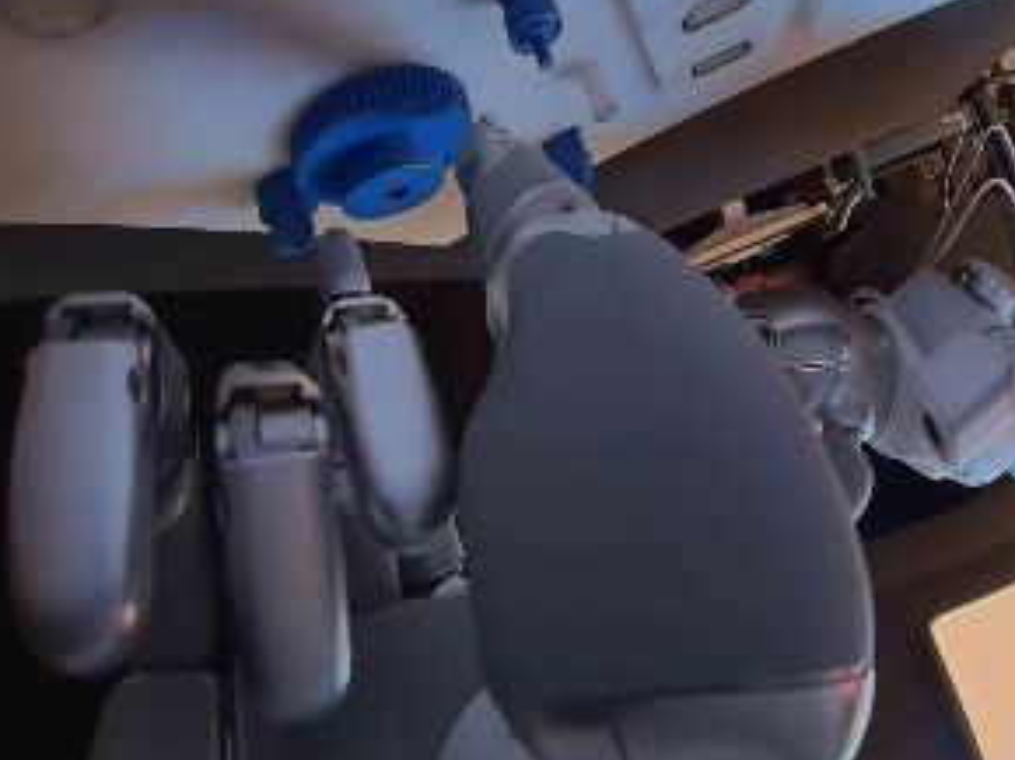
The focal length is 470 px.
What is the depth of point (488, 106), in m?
0.166
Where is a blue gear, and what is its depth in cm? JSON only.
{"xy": [372, 145], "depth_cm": 13.7}
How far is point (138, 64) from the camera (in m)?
0.084
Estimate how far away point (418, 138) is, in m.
0.141
